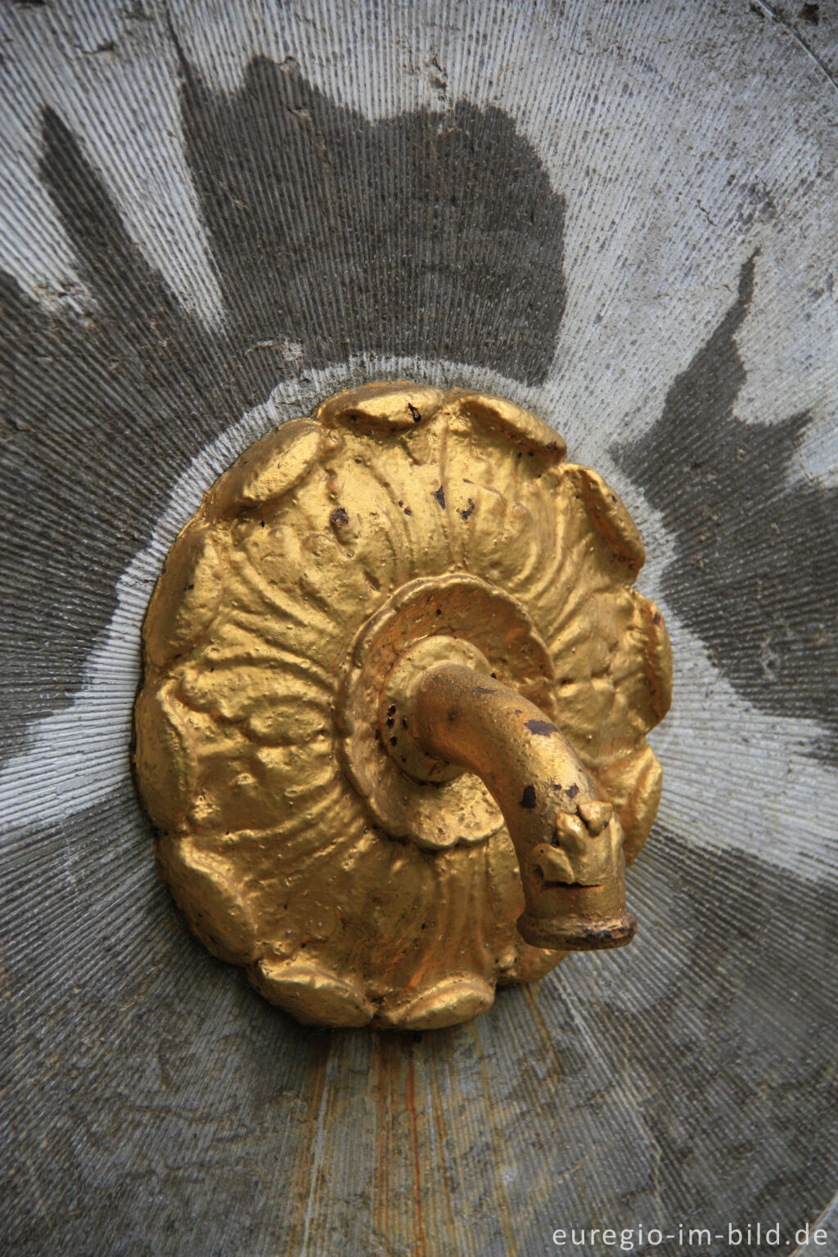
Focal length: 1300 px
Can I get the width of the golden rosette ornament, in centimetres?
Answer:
I'd say 20.8 cm.
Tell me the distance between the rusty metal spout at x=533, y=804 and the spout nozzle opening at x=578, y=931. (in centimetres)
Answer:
Looks like 3.7 cm.
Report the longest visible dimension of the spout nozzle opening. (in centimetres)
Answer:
3.3 cm or so.
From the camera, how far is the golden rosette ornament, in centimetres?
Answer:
That's 40.6 cm.
